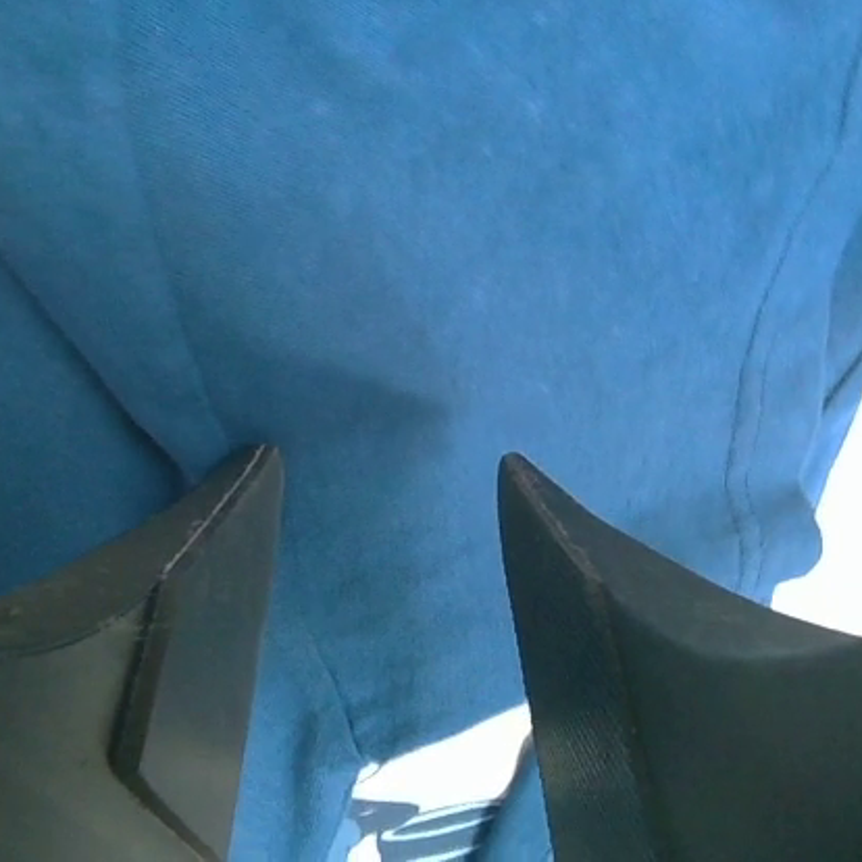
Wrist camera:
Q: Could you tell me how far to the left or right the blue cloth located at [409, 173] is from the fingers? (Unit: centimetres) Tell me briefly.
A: For the blue cloth: 0.5 cm right.
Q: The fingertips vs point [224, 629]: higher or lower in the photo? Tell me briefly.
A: The fingertips are higher in the photo.
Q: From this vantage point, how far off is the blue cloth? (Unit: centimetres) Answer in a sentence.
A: The depth is 15.1 cm.
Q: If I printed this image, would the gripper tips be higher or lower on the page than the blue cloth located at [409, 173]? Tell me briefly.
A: The gripper tips are lower in the image.
